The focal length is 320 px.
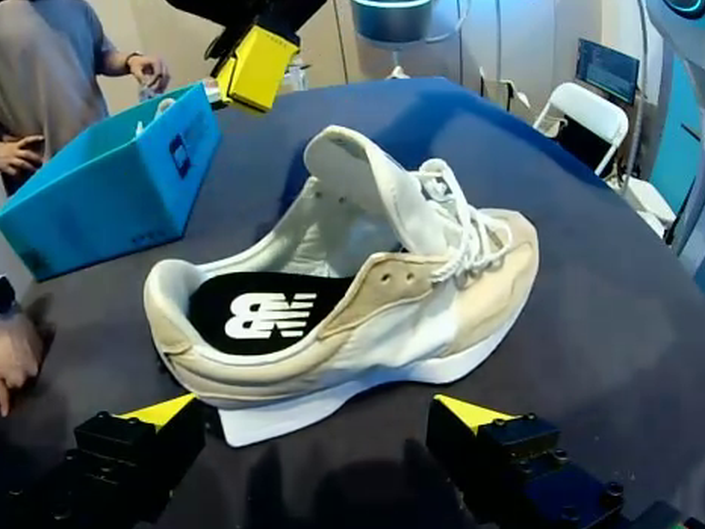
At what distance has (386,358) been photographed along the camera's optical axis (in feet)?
0.546

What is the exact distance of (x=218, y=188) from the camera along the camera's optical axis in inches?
17.21

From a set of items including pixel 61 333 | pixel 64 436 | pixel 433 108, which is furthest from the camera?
pixel 433 108

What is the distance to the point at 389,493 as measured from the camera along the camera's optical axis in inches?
6.12

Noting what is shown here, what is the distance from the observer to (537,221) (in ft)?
1.075

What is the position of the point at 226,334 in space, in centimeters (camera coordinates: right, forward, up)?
(-6.6, 15.6, -3.7)

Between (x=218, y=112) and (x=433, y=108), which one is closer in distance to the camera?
(x=433, y=108)

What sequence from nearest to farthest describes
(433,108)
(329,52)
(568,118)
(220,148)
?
(220,148) < (433,108) < (568,118) < (329,52)

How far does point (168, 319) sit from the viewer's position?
5.07 inches

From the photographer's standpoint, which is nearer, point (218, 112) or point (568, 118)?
point (218, 112)

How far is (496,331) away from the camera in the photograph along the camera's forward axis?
20.2 centimetres

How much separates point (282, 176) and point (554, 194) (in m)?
0.384

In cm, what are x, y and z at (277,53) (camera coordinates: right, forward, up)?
(-3.2, 12.5, 10.1)

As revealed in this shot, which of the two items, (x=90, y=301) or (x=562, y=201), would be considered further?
(x=562, y=201)

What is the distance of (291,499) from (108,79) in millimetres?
2693

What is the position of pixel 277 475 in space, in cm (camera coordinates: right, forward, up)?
(-4.4, 16.6, -13.3)

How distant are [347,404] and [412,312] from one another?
0.088 meters

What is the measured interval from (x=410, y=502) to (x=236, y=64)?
25.2 centimetres

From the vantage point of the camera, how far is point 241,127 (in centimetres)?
63.9

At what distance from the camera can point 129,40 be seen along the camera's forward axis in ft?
5.005

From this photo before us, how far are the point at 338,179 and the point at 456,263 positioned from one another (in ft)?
0.253

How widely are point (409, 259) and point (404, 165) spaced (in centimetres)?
31.9

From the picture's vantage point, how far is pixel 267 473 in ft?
0.548
